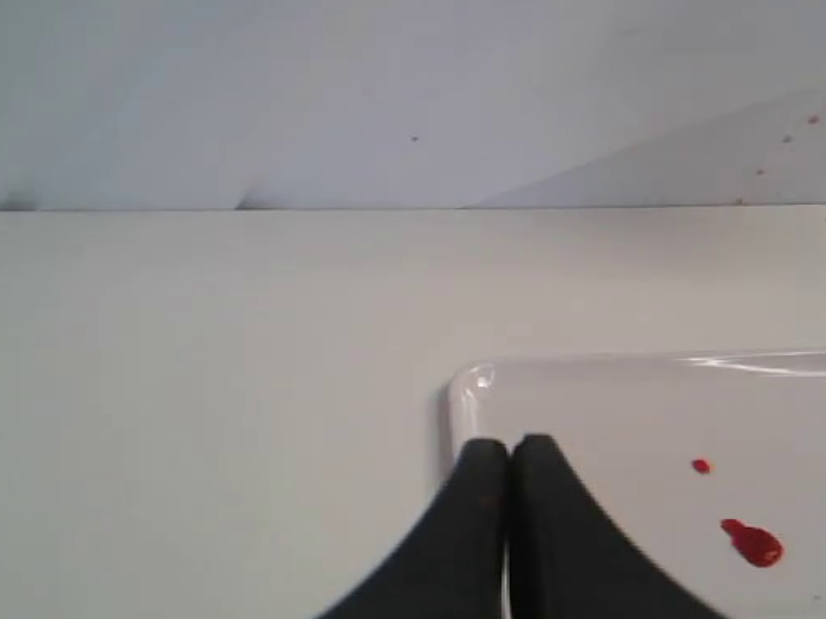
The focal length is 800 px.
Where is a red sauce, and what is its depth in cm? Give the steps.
Pixel: (756, 544)
Opposite edges: (732, 520), (775, 562)
Apparent size = sqrt((775 - 732)^2 + (562 - 520)^2) = 60 px
Actual size ≈ 2.6 cm
Depth = focal length * actual size / apparent size = 800 * 2.6 / 60 = 34.7 cm
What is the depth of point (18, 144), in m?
0.63
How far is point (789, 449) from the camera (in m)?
0.41
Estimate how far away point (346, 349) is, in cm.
49.9
